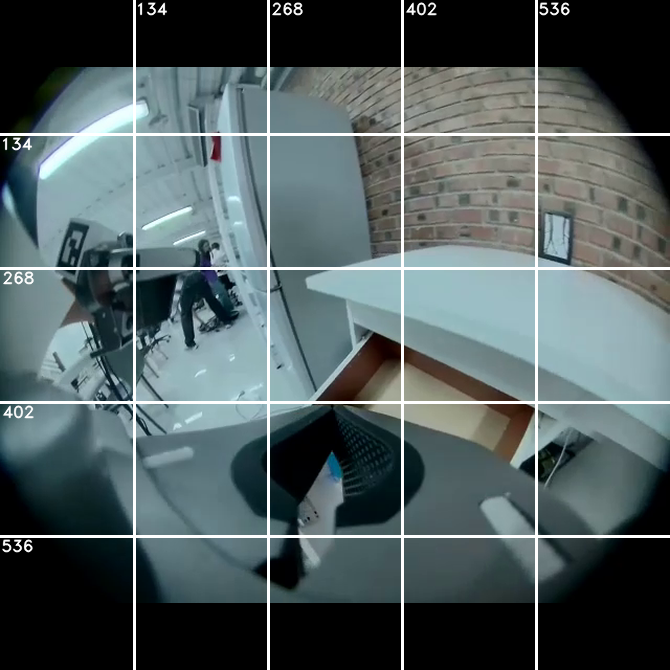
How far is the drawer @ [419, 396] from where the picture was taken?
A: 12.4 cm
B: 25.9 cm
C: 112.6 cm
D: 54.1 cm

B

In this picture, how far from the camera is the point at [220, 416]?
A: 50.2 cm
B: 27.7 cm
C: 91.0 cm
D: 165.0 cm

C

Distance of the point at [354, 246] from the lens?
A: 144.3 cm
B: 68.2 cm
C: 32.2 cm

B

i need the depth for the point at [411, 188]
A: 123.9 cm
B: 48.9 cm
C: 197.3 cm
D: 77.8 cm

B

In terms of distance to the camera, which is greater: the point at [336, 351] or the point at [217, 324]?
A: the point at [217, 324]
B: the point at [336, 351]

A

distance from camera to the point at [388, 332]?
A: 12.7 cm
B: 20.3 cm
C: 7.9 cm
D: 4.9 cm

B

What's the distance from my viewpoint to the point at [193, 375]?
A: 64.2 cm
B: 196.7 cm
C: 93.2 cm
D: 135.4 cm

D

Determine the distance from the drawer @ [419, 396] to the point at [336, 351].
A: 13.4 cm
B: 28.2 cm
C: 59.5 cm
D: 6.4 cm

C

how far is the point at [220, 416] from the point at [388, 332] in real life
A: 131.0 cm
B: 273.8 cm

A

